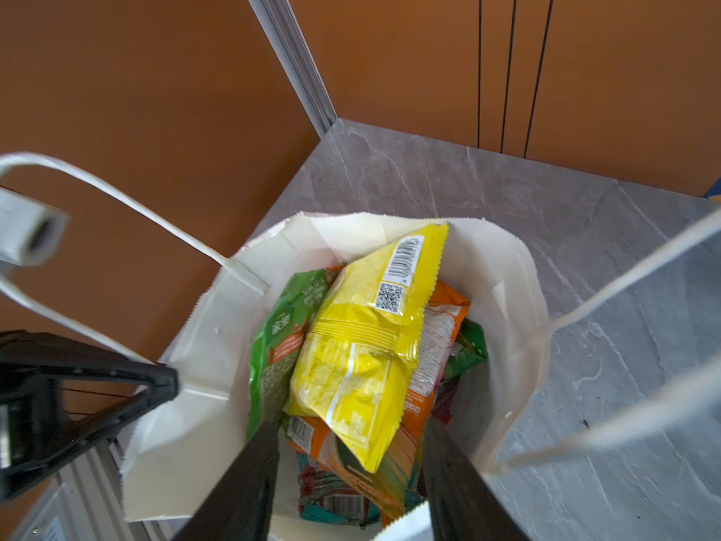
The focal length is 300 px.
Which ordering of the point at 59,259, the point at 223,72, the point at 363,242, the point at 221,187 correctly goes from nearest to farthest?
the point at 363,242 < the point at 59,259 < the point at 223,72 < the point at 221,187

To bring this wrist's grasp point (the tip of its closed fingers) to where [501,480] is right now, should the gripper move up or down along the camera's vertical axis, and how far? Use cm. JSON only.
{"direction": "down", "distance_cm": 15.7}

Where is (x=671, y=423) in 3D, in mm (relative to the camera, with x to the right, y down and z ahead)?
(297, 137, 306)

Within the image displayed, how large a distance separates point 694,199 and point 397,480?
0.472m

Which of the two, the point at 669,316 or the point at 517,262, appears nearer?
the point at 517,262

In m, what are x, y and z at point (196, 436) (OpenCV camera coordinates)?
(-0.108, 0.102, 0.198)

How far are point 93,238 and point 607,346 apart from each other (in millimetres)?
683

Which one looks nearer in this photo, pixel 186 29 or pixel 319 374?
pixel 319 374

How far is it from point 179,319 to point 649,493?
0.695 m

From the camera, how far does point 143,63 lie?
1.315 feet

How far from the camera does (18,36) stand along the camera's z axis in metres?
0.310

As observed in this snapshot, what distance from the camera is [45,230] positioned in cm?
15.3

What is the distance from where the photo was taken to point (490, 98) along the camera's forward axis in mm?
431

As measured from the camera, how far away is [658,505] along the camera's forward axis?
0.286m

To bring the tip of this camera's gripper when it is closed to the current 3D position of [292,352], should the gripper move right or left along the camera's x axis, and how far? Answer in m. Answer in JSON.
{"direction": "left", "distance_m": 0.047}

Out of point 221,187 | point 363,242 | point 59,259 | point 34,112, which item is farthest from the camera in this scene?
point 221,187

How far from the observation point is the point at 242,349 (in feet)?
0.732

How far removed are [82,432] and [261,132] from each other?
0.536 meters

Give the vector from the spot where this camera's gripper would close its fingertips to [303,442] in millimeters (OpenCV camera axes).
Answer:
(-41, 79, 146)

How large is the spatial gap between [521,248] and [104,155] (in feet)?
1.718

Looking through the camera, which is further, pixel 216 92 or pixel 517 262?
pixel 216 92

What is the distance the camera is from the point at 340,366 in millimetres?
180

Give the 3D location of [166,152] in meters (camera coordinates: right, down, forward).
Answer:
(-0.309, -0.175, 0.465)

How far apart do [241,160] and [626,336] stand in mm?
625

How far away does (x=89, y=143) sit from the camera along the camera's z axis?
0.389 m

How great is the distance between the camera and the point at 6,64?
312mm

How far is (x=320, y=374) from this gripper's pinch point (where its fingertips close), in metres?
0.097
